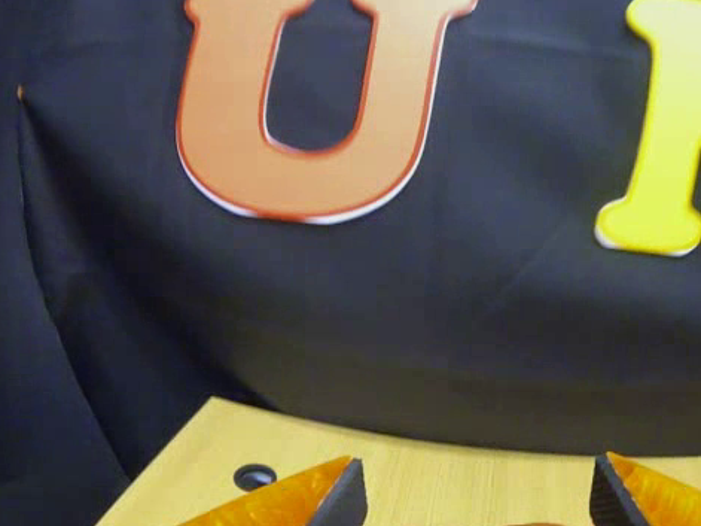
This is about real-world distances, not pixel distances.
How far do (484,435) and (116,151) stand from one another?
656mm

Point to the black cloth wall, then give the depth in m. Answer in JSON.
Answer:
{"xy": [468, 321], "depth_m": 0.517}

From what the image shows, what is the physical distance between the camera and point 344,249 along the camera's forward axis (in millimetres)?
532

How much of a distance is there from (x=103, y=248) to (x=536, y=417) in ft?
2.17

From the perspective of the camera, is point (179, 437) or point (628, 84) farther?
point (179, 437)

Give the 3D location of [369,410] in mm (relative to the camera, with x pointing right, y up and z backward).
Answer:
(18, -224, -618)

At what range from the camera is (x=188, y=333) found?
2.194ft

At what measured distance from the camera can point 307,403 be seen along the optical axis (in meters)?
0.65

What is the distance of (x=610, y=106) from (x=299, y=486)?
456 mm

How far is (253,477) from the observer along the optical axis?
53.4 centimetres

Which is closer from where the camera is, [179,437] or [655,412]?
[655,412]

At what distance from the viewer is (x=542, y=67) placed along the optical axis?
40.8cm

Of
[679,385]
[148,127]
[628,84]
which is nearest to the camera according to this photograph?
[628,84]

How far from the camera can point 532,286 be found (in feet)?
1.57

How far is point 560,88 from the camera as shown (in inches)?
16.07

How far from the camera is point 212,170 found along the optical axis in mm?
551

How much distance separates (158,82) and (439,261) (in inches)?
17.23

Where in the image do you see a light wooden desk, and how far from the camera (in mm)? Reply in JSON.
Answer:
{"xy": [496, 477], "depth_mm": 513}

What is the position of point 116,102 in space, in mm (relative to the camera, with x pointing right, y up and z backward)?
(-333, 236, -559)
